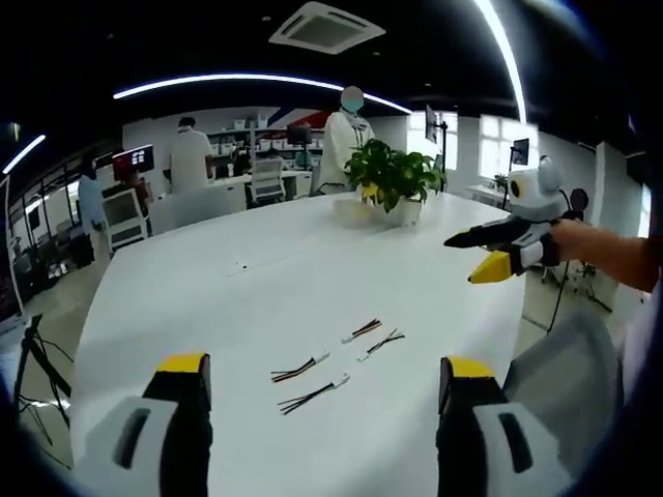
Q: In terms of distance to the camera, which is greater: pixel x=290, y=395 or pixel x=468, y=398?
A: pixel x=290, y=395
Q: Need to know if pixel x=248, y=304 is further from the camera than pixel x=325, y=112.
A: no
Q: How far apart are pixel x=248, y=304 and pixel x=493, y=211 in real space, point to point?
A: 1.62 m
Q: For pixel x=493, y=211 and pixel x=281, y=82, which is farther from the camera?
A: pixel x=281, y=82
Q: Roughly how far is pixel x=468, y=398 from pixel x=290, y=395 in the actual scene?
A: 0.24 m
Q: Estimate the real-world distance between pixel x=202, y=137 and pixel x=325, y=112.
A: 5.28 m
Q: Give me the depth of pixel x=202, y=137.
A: 2.08 m
